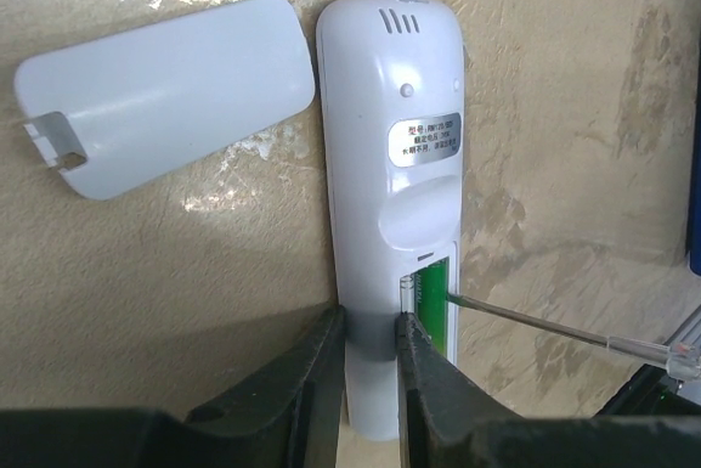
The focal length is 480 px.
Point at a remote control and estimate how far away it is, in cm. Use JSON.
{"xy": [391, 154], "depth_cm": 12.2}
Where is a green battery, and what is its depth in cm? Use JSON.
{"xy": [436, 294], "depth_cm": 15.3}
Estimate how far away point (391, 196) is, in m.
0.13
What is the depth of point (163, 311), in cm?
11.3
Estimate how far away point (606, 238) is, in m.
0.29
